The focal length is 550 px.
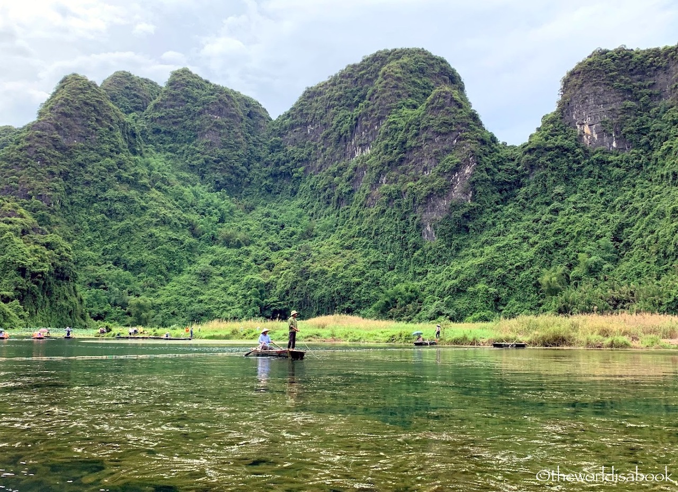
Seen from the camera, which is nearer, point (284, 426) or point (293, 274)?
point (284, 426)

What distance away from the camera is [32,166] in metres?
77.1

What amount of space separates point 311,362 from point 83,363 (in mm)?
7304

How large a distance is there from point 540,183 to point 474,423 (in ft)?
222

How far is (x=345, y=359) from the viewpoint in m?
20.1

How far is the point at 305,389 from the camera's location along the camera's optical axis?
10.9 meters

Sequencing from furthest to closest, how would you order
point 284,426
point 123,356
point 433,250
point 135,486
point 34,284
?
1. point 433,250
2. point 34,284
3. point 123,356
4. point 284,426
5. point 135,486

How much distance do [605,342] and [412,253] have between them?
46.3 m

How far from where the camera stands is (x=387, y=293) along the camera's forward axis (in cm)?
6519

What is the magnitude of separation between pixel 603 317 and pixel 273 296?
158 feet

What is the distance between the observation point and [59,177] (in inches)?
3140

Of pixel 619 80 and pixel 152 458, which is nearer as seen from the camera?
pixel 152 458

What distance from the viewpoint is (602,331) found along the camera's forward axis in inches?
1133

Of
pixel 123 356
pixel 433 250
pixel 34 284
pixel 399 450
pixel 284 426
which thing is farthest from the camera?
pixel 433 250

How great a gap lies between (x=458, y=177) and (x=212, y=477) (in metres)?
71.0

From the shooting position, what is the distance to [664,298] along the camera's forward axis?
139 ft

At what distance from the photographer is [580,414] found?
8.08 m

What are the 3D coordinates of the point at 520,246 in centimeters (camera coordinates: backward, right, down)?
(-6238, 2069, 6)

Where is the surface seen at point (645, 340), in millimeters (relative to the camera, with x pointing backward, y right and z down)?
(-27281, 15264, 4715)

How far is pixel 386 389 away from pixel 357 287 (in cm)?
5807

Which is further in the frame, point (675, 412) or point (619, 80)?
point (619, 80)

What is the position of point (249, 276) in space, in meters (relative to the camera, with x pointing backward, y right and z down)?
(-77.56, -12.62, 4.27)

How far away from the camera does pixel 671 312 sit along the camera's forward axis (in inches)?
1610
